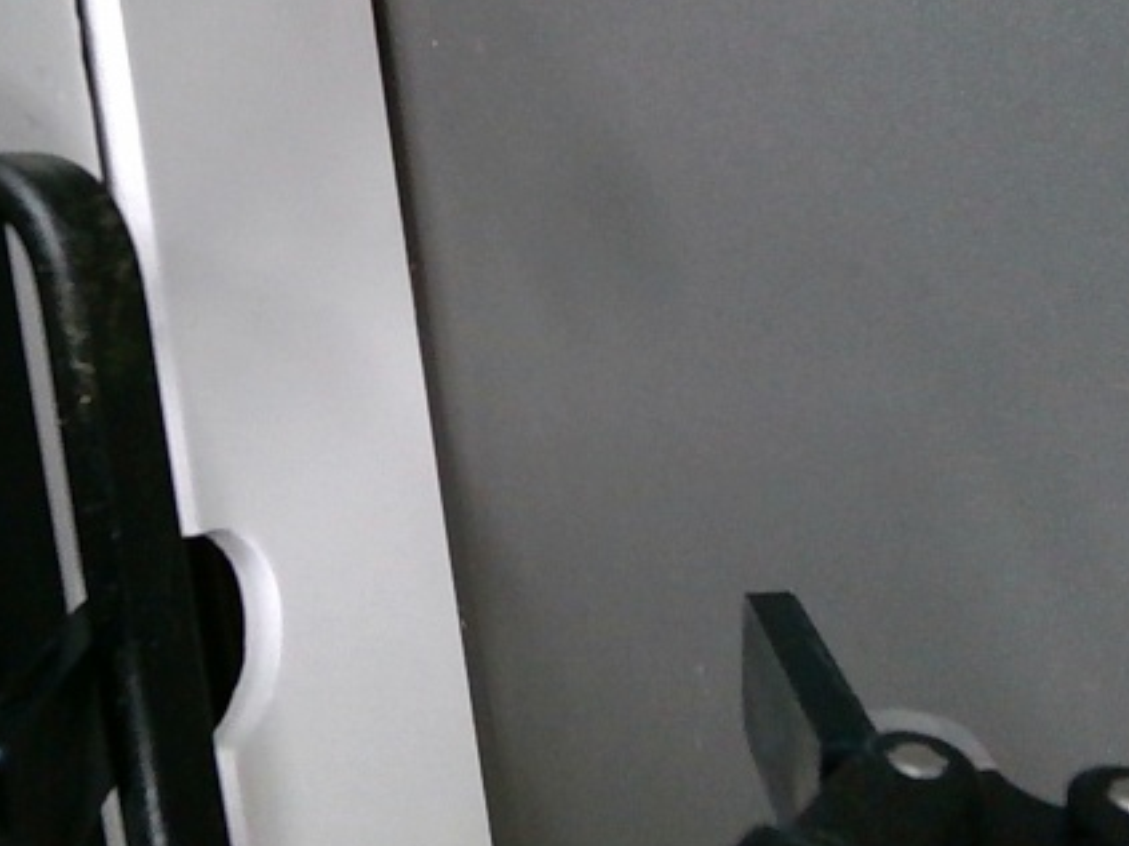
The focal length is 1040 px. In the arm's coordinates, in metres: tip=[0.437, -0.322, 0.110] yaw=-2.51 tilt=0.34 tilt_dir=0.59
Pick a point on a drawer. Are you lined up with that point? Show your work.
Drawer: at (260, 342)
Spot straight below the gripper: (620, 473)
Gap right in the picture ≈ -0.052 m
Gap up in the picture ≈ 0.046 m
Picture right, in the arm's axes = (cos(yaw), sin(yaw)) = (cos(-2.51), sin(-2.51)) = (-0.807, -0.590)
Picture up, in the arm's axes = (-sin(yaw), cos(yaw)) = (0.590, -0.807)
Move = gap right × picture right + gap up × picture up = -0.052 × (-0.807, -0.590) + 0.046 × (0.590, -0.807) = (0.069, -0.006) m
Target = tip + move = (0.437, -0.322) + (0.069, -0.006) = (0.506, -0.328) m
Length of the move = √(0.069² + (-0.006)²) = 0.069 m
Lined up (within 0.02 m)? 0.069 ≥ 0.02, so no
